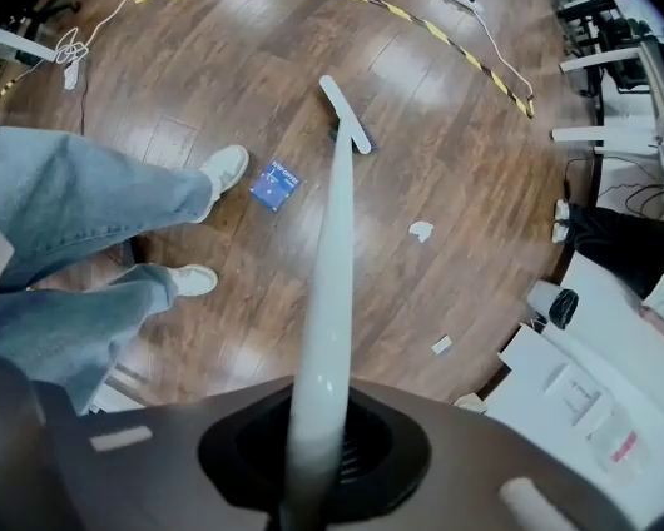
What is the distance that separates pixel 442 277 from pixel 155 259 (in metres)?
1.089

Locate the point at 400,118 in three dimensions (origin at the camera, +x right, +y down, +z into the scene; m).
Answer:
(0.220, -0.473, 0.515)

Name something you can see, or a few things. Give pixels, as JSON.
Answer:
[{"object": "white broom handle", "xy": [335, 252]}]

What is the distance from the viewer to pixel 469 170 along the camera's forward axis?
1.984 ft

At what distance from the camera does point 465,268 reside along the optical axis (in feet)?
2.420

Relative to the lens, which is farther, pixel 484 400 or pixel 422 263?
pixel 484 400

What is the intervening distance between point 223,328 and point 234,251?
1.025 feet

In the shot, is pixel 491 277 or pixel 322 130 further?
pixel 491 277

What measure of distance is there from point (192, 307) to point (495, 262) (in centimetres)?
132.7

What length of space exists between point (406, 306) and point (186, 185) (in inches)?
32.12

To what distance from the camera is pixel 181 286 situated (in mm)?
479

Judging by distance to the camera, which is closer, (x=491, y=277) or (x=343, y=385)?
(x=343, y=385)

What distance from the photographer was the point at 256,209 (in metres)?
0.532

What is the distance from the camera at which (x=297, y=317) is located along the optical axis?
0.667 metres

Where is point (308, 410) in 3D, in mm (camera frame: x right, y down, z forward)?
(-10, 64, 69)

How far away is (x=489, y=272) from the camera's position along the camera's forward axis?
2.546 ft

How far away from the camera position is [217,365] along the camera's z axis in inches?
26.63

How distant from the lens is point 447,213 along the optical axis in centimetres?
64.3
